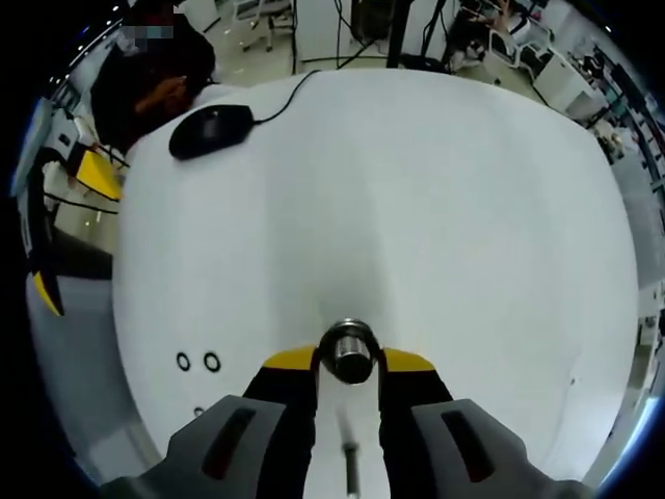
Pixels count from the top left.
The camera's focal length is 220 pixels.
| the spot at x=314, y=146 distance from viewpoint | 7.3 inches |
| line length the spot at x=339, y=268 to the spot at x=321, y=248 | 0.8 inches |
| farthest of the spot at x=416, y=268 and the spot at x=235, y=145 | the spot at x=235, y=145 |
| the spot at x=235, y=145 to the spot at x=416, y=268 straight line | 8.2 inches |
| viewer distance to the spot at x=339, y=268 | 6.5 inches |
